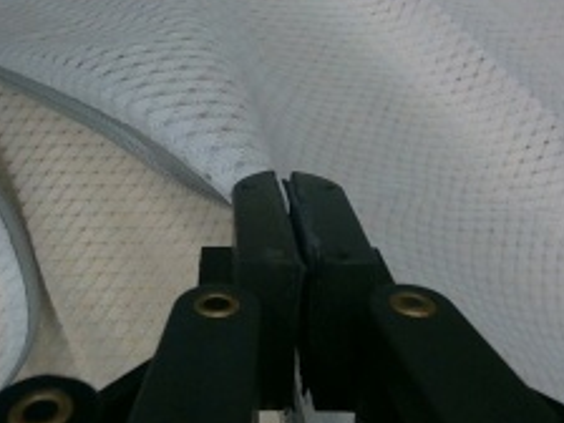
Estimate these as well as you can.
Q: At what distance from the camera does the spot at column 492, row 122 appear? Give it in m. A rough figure will do.
A: around 0.25 m
Q: For this image, determine the depth of the spot at column 253, row 366. Give it in m. A rough figure will do.
A: around 0.06 m
Q: How far does the spot at column 298, row 351 lie from the point of view of this shot? Give it in m. A rough figure will do.
A: around 0.09 m
Q: how far away is the spot at column 195, row 245 from the camera in this shot
Give it in m. A rough figure will do.
A: around 0.21 m
Q: Pick the nearer of the spot at column 300, row 273 and the spot at column 129, row 242.
A: the spot at column 300, row 273
Q: does the camera sit more than 0.11 m from the spot at column 74, row 51
Answer yes or no.
A: yes
